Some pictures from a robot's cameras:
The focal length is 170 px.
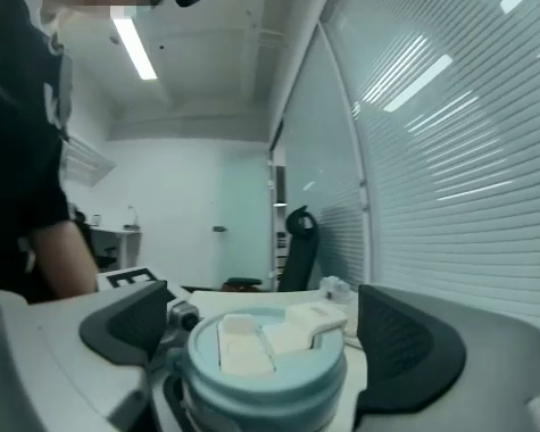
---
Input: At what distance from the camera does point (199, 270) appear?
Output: Along the camera's viewing axis, point (199, 270) is 7.9ft out.
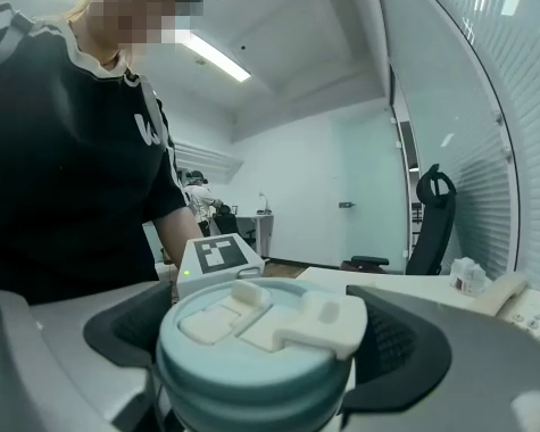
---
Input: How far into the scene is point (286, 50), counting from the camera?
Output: In camera coordinates, point (286, 50) has a depth of 6.7ft.
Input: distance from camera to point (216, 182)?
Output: The camera is separated from point (216, 182) by 11.9ft.
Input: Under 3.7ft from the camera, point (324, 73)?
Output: No.
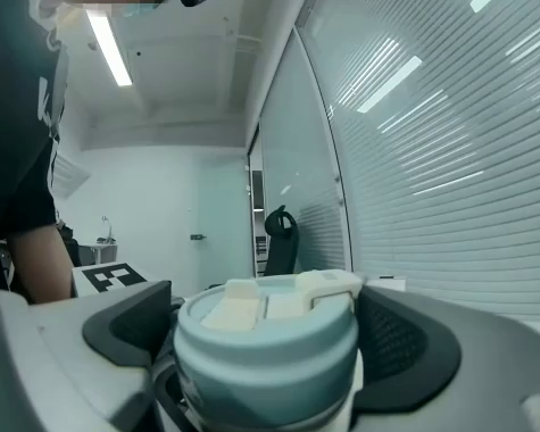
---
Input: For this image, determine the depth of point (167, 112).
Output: Point (167, 112) appears at a camera distance of 8.2ft.
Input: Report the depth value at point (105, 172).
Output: Looking through the camera, point (105, 172) is about 6.9ft away.
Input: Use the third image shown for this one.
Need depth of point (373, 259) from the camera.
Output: The photo places point (373, 259) at a depth of 1.8ft.
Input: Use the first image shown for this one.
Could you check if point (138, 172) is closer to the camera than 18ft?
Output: Yes.
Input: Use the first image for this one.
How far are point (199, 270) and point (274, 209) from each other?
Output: The distance from point (199, 270) to point (274, 209) is 4.8ft.
